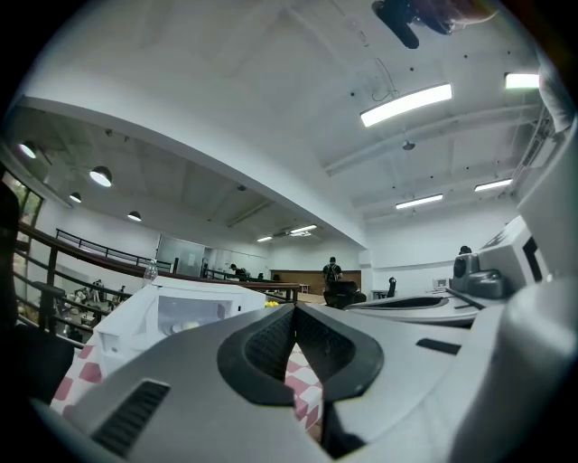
measured distance the spot at 221,167 to the spot at 380,267 (m):
5.0
depth of the spot at 232,246 (m):
5.9
Euclidean the spot at 333,146–the spot at 232,246 (m):
5.4
which nearer the spot at 203,119 vs the spot at 242,259:
spot at 203,119
the spot at 333,146 depth from viewpoint (m):
2.5
farther item, the spot at 221,167 vs the spot at 265,272:
spot at 265,272
the spot at 380,267 depth (from camera) (m):
4.1
